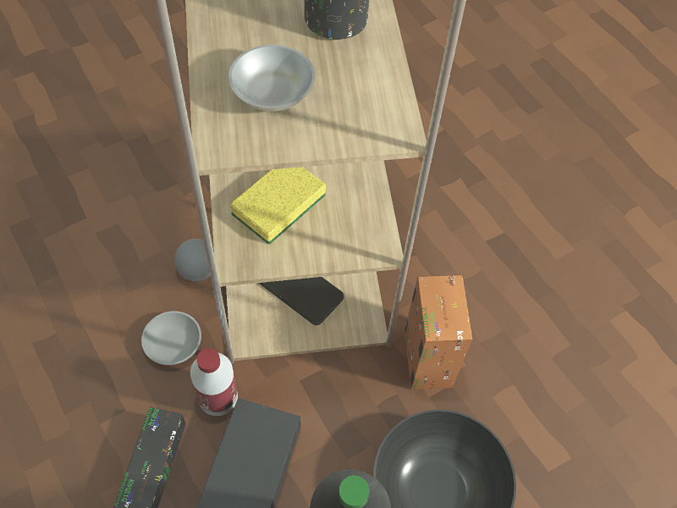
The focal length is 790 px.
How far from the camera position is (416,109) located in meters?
0.842

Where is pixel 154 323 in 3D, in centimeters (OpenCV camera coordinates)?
(-27.8, 10.6, 120.1)

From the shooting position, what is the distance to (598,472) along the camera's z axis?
3.681 ft

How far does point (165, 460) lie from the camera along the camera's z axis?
3.508 feet

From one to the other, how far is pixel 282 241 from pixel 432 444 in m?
0.364

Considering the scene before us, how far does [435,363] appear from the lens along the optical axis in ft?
3.603

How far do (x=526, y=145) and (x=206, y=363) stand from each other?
0.726 m

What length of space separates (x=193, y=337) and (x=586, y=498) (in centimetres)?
61.1

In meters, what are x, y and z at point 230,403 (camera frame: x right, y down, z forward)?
(-0.153, 0.212, 1.130)

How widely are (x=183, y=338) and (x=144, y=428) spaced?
0.162 m

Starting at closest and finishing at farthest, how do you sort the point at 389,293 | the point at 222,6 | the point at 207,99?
the point at 207,99 < the point at 222,6 < the point at 389,293

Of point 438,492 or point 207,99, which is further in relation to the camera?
point 438,492

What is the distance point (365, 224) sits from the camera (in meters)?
1.040

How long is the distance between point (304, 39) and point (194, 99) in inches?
5.79

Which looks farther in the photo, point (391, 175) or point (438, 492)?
point (391, 175)

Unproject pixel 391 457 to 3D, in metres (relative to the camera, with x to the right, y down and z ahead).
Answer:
(0.073, 0.280, 1.093)

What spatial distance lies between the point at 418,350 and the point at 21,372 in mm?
583

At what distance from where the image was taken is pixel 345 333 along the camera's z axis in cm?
121.2

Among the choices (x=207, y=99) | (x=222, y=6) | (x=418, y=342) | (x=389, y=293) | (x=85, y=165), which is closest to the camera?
(x=207, y=99)

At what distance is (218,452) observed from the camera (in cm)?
107.1

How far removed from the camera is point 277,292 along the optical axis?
1235mm

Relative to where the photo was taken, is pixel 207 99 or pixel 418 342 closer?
pixel 207 99

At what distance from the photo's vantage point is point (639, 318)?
49.30 inches
